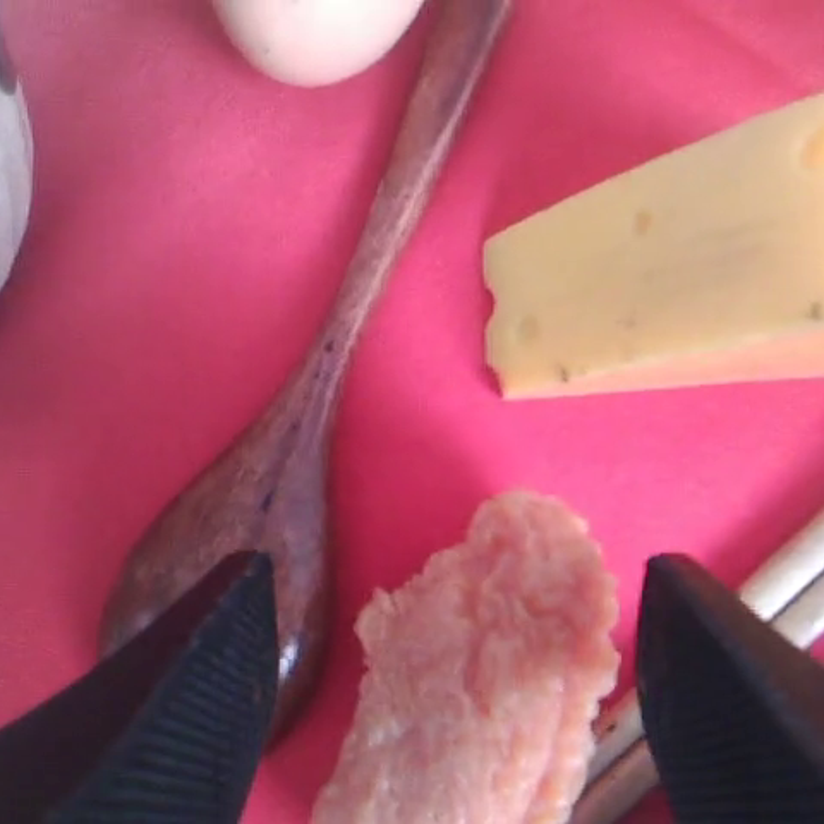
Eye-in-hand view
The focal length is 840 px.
**Question:** Gripper-to-red cloth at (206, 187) alignment offset, please. Answer in millimeters. Format: JSON Count right and up as positive.
**Answer:** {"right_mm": -51, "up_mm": 49}

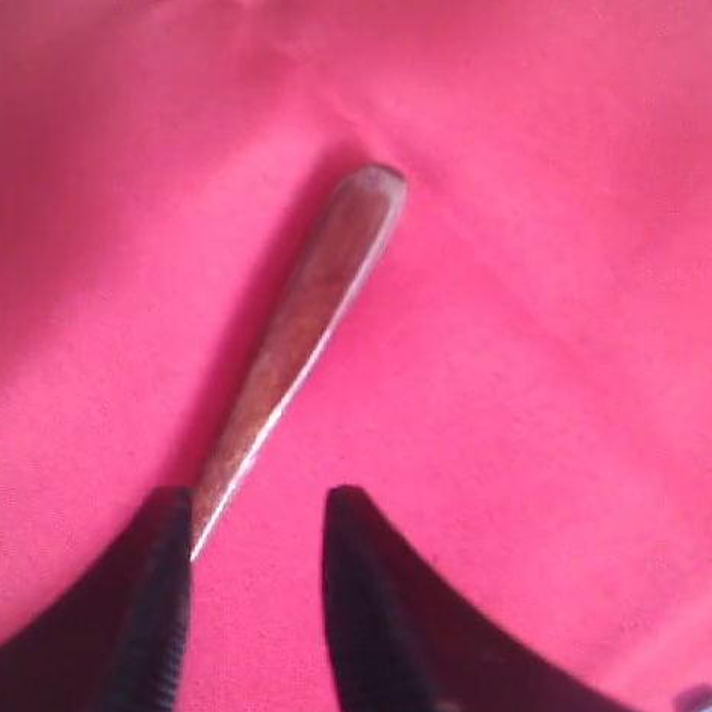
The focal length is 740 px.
**Question:** Gripper-to-red cloth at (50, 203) alignment offset, please. Answer in millimeters. Format: JSON Use signs: + is right and up.
**Answer:** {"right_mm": -44, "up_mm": 44}

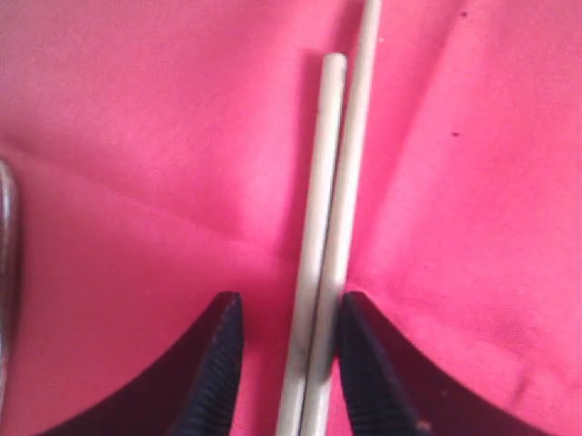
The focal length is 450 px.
**Question:** Gripper-to-red cloth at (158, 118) alignment offset, please. Answer in millimeters. Format: JSON Positive means right and up.
**Answer:** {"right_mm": -39, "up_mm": 50}

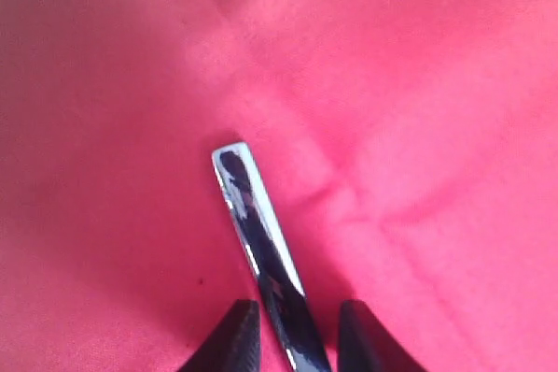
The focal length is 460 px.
**Question:** Gripper-to-red cloth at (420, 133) alignment offset, please. Answer in millimeters. Format: JSON Use signs: + is right and up.
**Answer:** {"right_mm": 30, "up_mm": 50}

